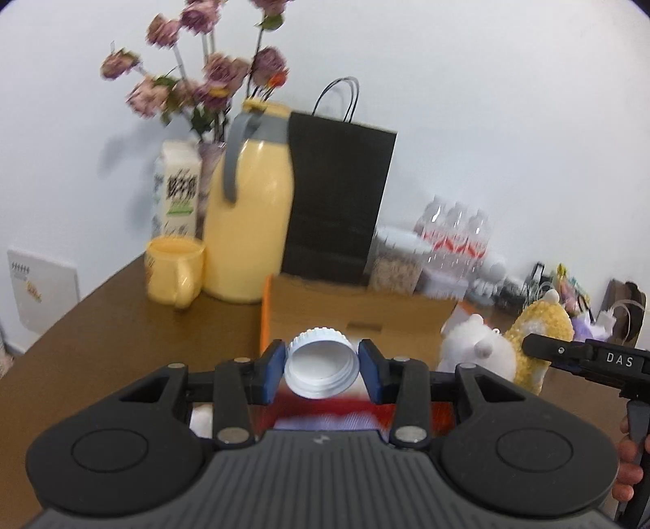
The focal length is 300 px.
What's the depth to the white ribbed screw lid near (320,366)?
[1] 29 cm
[2] 55 cm
[3] 104 cm
[4] 15 cm
[4]
Determine whether the yellow jug near (248,212) is positioned farther from the camera than the white plush toy near (476,350).
[1] No
[2] Yes
[2]
Okay, how far behind the brown table near (102,325) does the spot at (583,252) sit?
[1] 81 cm
[2] 22 cm
[3] 42 cm
[3]
What distance is the spot at (288,307) from the camera at?
[1] 44 cm
[2] 20 cm
[3] 96 cm
[4] 210 cm
[1]
Please report the distance between the lens and the black paper bag near (336,195).
[1] 57 cm
[2] 28 cm
[1]
What's the depth of the yellow mug near (175,269) in this frame?
[1] 83 cm
[2] 178 cm
[3] 39 cm
[3]
Say the depth of the milk carton near (176,191).
[1] 32 cm
[2] 48 cm
[3] 22 cm
[2]
